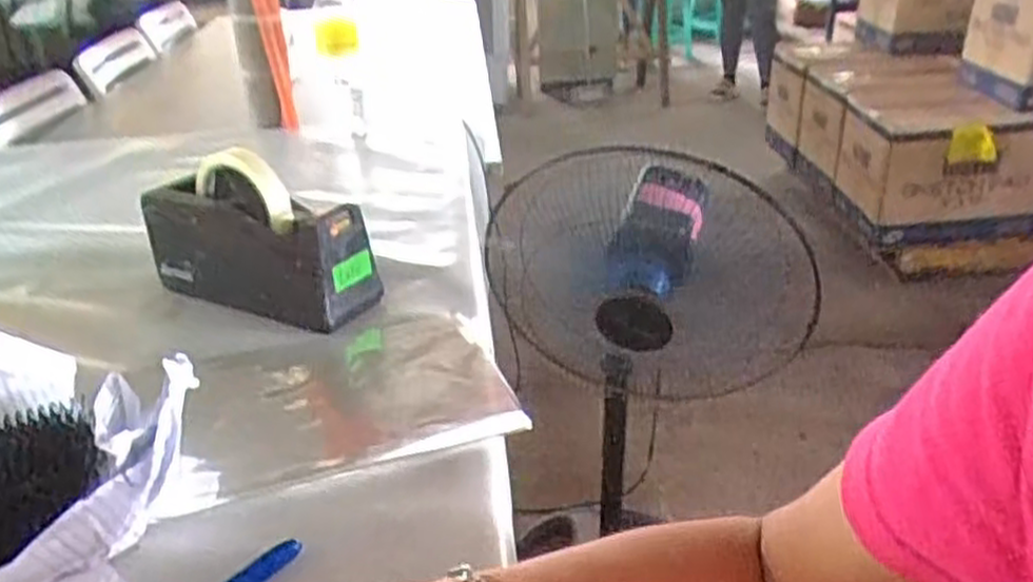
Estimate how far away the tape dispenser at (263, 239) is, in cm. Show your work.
Endpoints: (141, 210), (381, 279)
True size ≈ 21.2 cm
Size in pixels = √((381 − 141)² + (279 − 210)²) = 250 px
Focal length ≈ 830 px
Depth = focal length × true size / size in pixels = 830 × 21.2 / 250 = 70.4 cm
